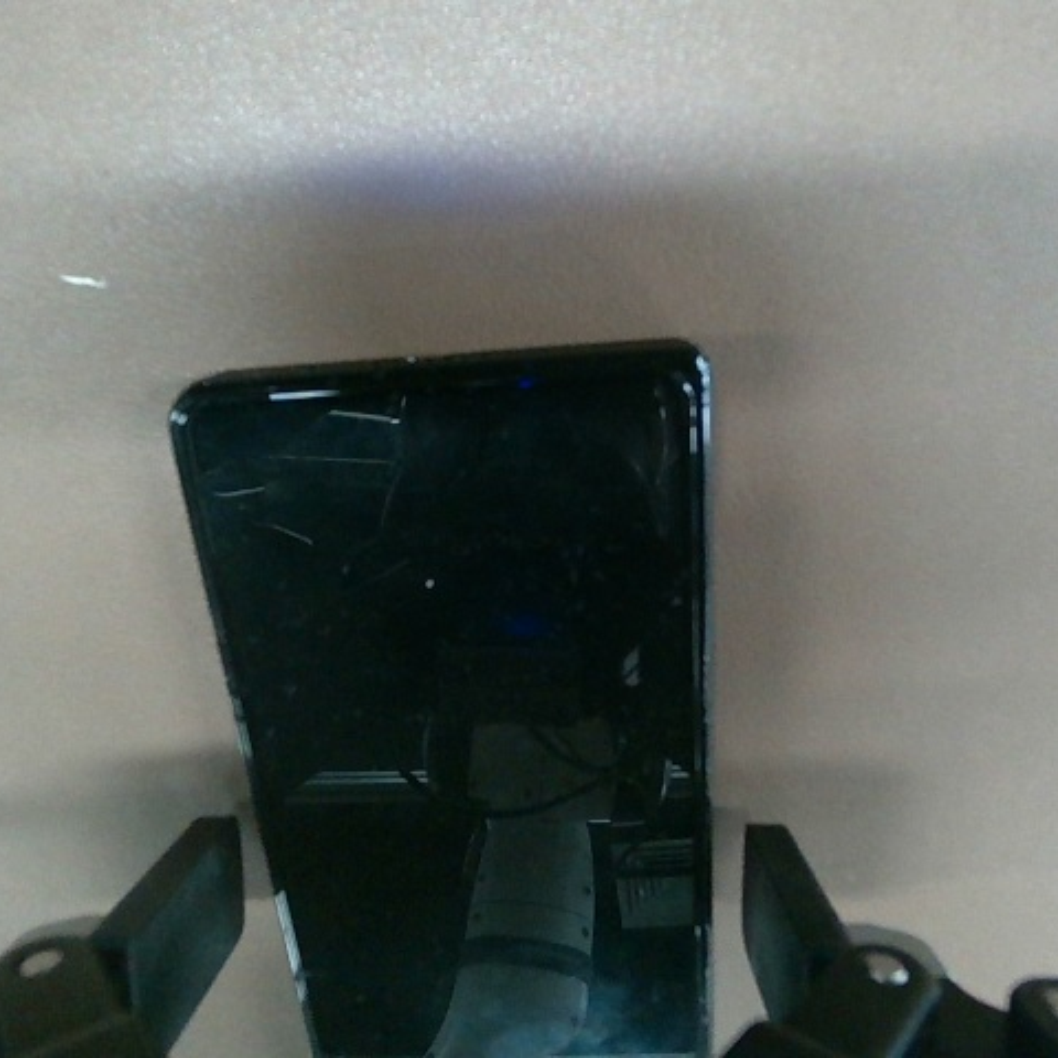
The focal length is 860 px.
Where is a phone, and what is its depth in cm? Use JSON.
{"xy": [450, 549], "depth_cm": 11.3}
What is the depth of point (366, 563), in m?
0.11
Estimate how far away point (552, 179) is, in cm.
11.0
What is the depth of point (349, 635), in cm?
11.7
